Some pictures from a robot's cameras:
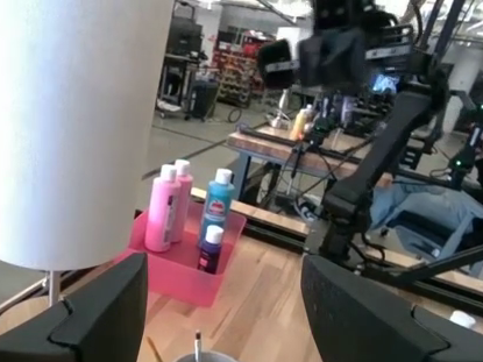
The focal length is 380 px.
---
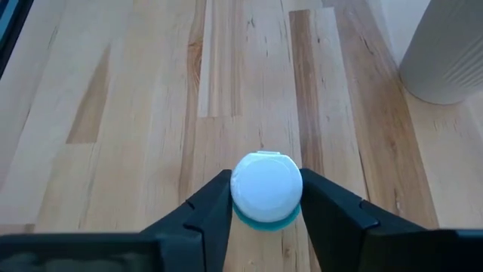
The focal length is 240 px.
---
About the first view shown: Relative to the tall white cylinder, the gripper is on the right.
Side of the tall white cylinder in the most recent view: right.
